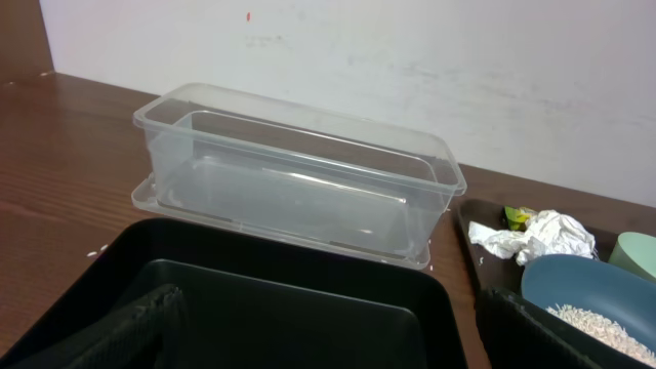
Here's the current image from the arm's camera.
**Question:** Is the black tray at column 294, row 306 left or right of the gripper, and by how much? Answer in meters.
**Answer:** 0.030 m left

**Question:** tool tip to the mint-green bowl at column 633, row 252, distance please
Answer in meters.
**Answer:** 0.445 m

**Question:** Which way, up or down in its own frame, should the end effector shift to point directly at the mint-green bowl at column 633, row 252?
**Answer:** Down

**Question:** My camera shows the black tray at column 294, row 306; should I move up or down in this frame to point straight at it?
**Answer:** Down

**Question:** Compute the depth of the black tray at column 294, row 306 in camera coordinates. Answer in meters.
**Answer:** 0.281 m

